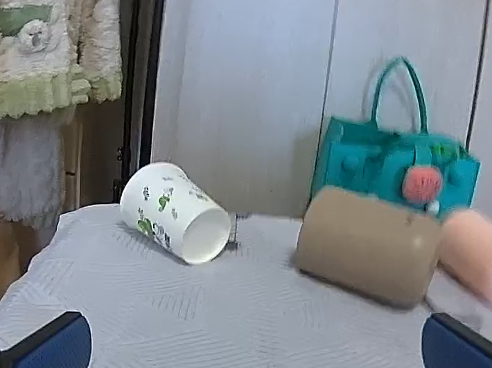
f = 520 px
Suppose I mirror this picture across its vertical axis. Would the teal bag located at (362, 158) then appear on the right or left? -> left
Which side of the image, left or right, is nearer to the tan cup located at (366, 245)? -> right
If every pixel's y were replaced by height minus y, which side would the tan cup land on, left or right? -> right
